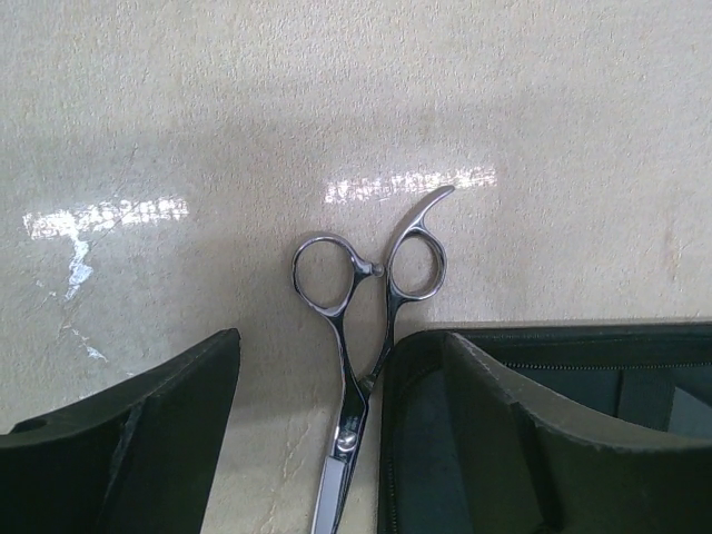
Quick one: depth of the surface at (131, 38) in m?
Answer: Roughly 0.129 m.
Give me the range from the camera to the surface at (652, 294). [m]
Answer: Roughly 0.179 m.
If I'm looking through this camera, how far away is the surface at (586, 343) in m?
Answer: Roughly 0.166 m.
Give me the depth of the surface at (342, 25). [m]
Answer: Roughly 0.139 m.
